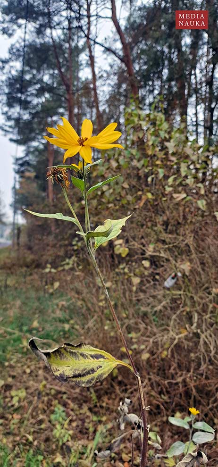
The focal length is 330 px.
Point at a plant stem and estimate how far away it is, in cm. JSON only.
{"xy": [71, 209], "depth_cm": 30.7}
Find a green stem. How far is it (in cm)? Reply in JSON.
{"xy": [86, 209], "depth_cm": 31.1}
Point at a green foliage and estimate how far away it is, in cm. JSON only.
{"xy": [54, 216], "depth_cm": 31.4}
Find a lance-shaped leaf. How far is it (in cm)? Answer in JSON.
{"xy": [78, 362], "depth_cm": 33.5}
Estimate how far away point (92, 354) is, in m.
0.348
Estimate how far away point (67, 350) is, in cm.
33.8
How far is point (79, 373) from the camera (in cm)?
32.7
